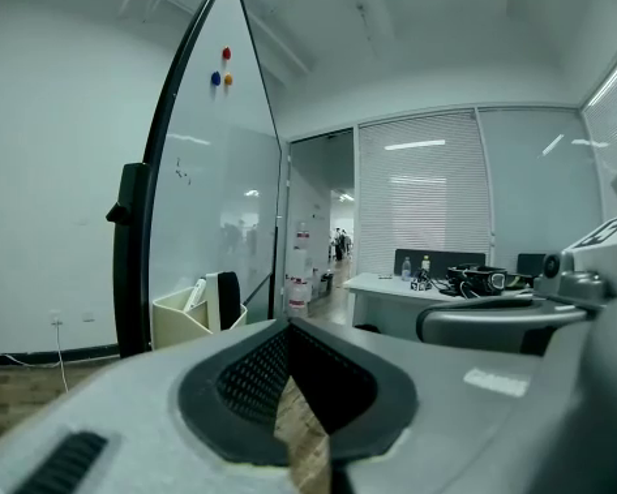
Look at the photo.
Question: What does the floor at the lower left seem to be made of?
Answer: It seems to be made of wood or wood-look planks.

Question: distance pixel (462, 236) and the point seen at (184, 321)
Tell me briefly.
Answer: Approximately 202 cm.

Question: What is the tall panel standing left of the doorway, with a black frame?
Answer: It is a whiteboard.

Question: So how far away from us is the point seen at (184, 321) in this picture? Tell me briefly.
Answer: Close to 20 cm.

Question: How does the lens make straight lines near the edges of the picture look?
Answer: Curved and distorted, like a wide-angle lens.

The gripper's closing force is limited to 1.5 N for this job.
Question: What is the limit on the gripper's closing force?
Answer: The closing force is limited to 1.5 N.

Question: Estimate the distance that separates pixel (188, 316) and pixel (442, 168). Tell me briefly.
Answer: About 212 cm, straight-line.

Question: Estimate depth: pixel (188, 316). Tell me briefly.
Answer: 20 cm.

